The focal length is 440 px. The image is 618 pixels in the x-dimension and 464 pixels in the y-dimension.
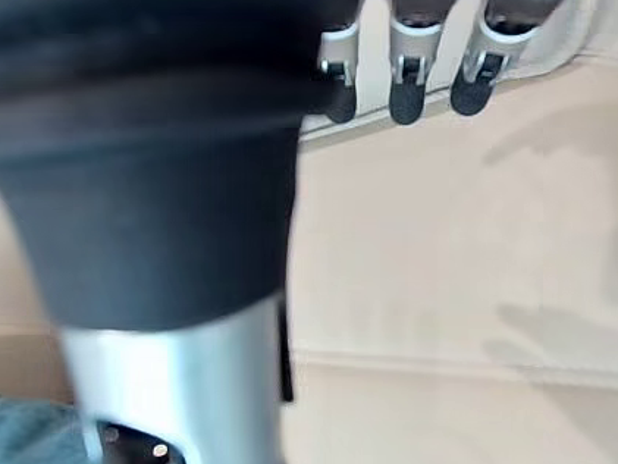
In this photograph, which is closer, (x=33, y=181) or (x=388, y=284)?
(x=33, y=181)

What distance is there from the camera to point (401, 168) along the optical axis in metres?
0.288

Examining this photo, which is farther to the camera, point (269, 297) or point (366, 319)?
point (366, 319)

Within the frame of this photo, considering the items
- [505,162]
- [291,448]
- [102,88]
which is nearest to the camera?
[102,88]

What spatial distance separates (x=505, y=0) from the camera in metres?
0.089

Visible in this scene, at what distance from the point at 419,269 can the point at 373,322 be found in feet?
0.149

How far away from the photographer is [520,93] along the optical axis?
24.4 centimetres

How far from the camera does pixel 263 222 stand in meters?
0.062

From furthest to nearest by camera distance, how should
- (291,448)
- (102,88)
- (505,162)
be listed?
(291,448)
(505,162)
(102,88)

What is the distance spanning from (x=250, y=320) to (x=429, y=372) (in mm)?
220

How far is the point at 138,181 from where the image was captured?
5.3cm

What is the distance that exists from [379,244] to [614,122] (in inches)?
5.83

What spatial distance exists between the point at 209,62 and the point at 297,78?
0.039ft

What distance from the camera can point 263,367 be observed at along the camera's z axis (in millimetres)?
70

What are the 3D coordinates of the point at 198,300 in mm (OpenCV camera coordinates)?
(-14, 9, 60)

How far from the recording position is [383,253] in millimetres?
285

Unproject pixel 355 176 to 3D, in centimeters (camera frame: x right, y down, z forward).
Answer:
(3.3, -4.0, 31.2)

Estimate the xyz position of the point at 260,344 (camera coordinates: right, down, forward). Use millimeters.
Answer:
(-7, 17, 69)

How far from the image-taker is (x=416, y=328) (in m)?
0.265

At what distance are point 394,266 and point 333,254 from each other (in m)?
0.049

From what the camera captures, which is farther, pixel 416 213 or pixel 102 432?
pixel 416 213

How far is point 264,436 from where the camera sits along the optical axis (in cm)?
7.2

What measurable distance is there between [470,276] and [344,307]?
8.7cm
